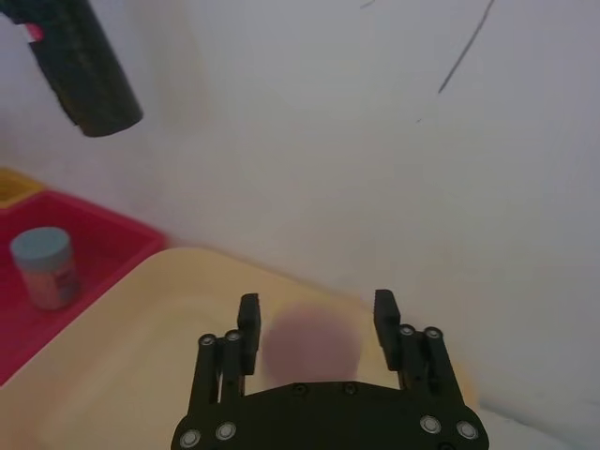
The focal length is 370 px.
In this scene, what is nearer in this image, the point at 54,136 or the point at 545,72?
the point at 545,72

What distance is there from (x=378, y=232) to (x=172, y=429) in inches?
10.10

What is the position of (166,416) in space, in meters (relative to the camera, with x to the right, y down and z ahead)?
(-0.123, 0.174, 0.331)

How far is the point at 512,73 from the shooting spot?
25.4 cm

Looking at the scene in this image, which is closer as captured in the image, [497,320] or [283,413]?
[283,413]

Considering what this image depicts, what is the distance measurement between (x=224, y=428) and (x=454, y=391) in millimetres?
76

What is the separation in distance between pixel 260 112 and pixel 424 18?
0.496ft

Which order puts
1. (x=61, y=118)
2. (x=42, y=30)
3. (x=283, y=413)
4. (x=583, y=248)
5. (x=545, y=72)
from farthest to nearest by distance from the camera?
(x=61, y=118)
(x=583, y=248)
(x=545, y=72)
(x=42, y=30)
(x=283, y=413)

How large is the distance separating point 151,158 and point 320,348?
0.277 metres

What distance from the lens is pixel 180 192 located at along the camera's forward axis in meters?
0.415

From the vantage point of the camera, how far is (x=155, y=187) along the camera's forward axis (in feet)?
1.377

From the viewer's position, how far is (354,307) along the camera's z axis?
1.257 feet

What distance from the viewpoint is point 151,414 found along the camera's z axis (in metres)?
0.329

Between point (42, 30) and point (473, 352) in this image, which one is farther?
point (473, 352)

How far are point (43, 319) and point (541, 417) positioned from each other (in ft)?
1.722

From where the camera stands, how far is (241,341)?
0.143m

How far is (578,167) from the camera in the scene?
0.265 meters

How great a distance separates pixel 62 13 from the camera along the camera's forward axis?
0.210 meters

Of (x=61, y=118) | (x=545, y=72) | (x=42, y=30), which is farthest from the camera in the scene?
(x=61, y=118)

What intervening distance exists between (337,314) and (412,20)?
10.94 inches

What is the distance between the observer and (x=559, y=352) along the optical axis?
33.4 cm

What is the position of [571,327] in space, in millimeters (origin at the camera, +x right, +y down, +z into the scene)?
(236, 90, 319)

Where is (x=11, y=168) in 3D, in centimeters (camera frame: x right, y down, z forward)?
(-37.2, -7.3, 46.8)
